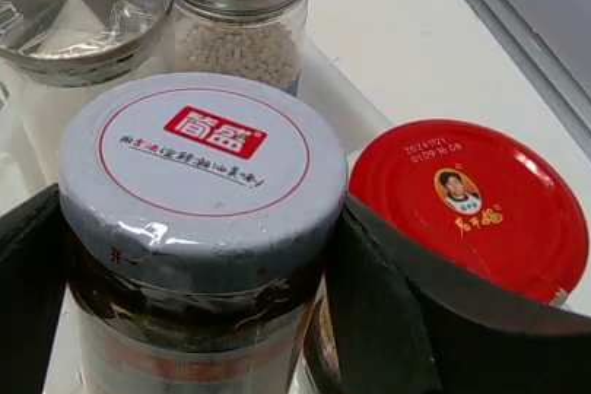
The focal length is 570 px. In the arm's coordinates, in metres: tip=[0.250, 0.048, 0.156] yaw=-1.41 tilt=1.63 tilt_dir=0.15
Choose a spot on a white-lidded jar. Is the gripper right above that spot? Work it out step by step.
White-lidded jar: pixel (202, 171)
Spot straight below the gripper: (198, 199)
Gap right in the picture ≈ 0.004 m
Gap up in the picture ≈ -0.020 m (as if seen from straight overhead; perspective puts the point's pixel above the landing spot)
Picture right, in the arm's axes = (cos(yaw), sin(yaw)) = (cos(-1.41), sin(-1.41)) = (0.160, -0.987)
Picture up, in the arm's axes = (-sin(yaw), cos(yaw)) = (0.987, 0.160)
Move = gap right * picture right + gap up * picture up = 0.004 * (0.160, -0.987) + (-0.020) * (0.987, 0.160) = (-0.019, -0.007) m
Goal = tip + move = (0.250, 0.048) + (-0.019, -0.007) = (0.231, 0.041) m
Distance to move = sqrt((-0.019)^2 + (-0.007)^2) = 0.02025 m
Lined up (within 0.02 m)? 0.02025 >= 0.02, so no
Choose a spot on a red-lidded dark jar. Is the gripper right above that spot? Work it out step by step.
Red-lidded dark jar: pixel (470, 200)
Spot straight below the gripper: (198, 199)
Gap right in the picture ≈ 0.076 m
Gap up in the picture ≈ 0.005 m
Picture right, in the arm's axes = (cos(yaw), sin(yaw)) = (cos(-1.41), sin(-1.41)) = (0.160, -0.987)
Picture up, in the arm's axes = (-sin(yaw), cos(yaw)) = (0.987, 0.160)
Move = gap right * picture right + gap up * picture up = 0.076 * (0.160, -0.987) + 0.005 * (0.987, 0.160) = (0.017, -0.074) m
Goal = tip + move = (0.250, 0.048) + (0.017, -0.074) = (0.267, -0.026) m
Distance to move = sqrt(0.017^2 + (-0.074)^2) = 0.076 m
Lined up (within 0.02 m)? 0.076 >= 0.02, so no
